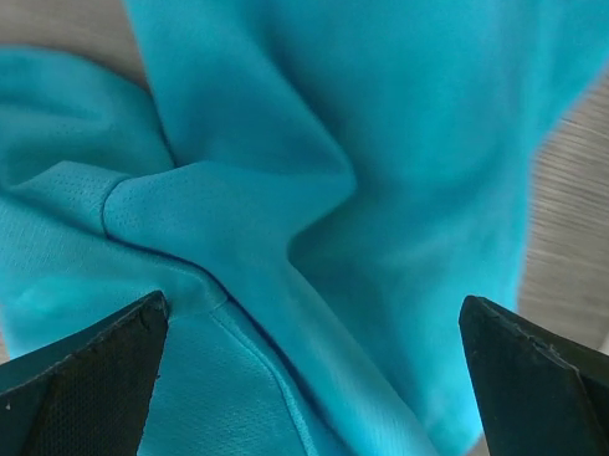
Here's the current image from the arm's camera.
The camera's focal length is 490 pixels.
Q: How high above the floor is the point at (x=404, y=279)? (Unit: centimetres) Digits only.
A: 2.0
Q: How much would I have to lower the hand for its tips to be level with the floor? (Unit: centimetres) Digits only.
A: 4.4
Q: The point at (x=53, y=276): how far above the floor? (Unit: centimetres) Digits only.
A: 4.6
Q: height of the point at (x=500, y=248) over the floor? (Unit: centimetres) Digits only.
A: 1.5
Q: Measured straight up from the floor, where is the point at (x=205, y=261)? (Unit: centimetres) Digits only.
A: 4.7
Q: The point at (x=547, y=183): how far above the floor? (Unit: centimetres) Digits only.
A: 0.0
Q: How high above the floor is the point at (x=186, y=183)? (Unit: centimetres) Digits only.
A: 4.0
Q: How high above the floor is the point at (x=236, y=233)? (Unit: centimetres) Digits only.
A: 4.4
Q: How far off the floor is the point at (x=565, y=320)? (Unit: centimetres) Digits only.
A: 0.0
